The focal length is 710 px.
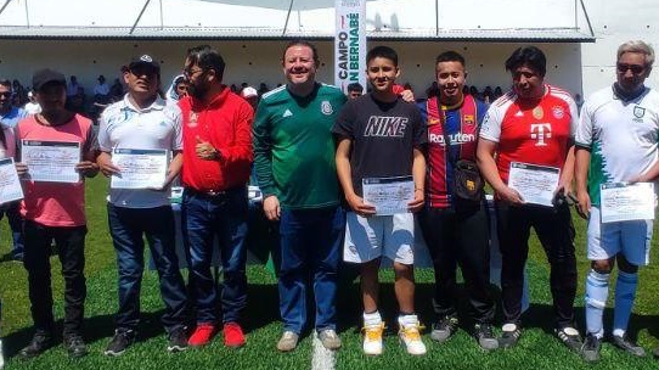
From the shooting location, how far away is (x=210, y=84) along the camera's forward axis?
15.3ft

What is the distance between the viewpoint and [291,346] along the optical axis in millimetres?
4778

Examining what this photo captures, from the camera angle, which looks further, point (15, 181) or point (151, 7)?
point (151, 7)

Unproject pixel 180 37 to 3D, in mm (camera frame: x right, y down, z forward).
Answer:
(-4703, -4666, 22273)

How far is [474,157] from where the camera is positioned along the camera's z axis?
4701mm

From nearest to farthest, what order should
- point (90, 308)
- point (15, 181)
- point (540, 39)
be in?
point (15, 181)
point (90, 308)
point (540, 39)

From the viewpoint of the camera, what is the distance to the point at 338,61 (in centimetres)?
1524

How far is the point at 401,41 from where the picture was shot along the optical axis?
24057mm

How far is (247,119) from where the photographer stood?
4761 mm

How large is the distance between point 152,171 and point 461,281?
320 centimetres

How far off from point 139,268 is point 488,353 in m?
2.39

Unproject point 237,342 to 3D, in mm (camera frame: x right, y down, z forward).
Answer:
(-627, 1075, 4825)

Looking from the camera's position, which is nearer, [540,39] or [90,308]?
[90,308]

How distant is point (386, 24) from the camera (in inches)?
923

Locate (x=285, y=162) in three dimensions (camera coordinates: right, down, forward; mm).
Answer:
(-290, -147, 4609)

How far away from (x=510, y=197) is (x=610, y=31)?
22376mm

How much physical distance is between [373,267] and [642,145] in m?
1.86

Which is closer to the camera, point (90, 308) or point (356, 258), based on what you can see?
point (356, 258)

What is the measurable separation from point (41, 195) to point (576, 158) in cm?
344

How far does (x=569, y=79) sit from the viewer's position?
24379 mm

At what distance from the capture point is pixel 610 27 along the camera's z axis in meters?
24.4

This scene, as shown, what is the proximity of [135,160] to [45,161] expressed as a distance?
21.9 inches

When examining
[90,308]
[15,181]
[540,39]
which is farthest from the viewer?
[540,39]
